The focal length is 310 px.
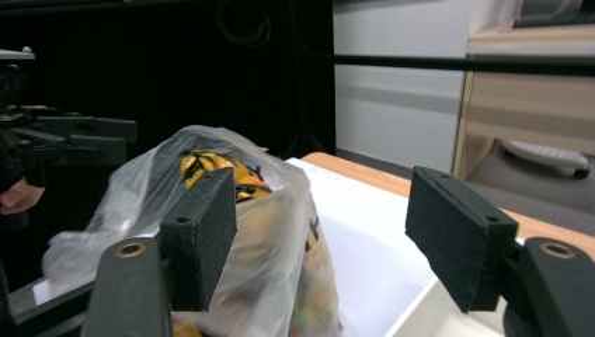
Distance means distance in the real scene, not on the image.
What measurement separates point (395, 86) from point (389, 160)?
0.42 m

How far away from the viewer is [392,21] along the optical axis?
138.7 centimetres

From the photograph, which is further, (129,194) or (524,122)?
(524,122)

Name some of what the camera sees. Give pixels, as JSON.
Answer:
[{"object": "bag", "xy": [274, 253]}]

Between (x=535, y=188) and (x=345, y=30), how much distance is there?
47.93 inches

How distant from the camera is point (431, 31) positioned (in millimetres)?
1294

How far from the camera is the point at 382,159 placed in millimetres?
1745

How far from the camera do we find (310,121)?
1687 millimetres

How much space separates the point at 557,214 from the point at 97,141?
167.3 cm

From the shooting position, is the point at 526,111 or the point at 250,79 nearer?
the point at 526,111

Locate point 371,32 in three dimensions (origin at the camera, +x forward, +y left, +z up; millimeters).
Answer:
(1476, -362, 658)

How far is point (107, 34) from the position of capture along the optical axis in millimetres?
1066

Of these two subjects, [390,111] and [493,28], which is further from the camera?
[390,111]

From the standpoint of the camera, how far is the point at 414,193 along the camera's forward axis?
9.8 cm

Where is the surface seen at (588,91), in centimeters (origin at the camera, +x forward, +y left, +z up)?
(106.7, -102.6, 26.9)

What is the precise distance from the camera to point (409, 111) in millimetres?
1518

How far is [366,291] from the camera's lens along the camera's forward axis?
1.188 ft

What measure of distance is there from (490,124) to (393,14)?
0.65m
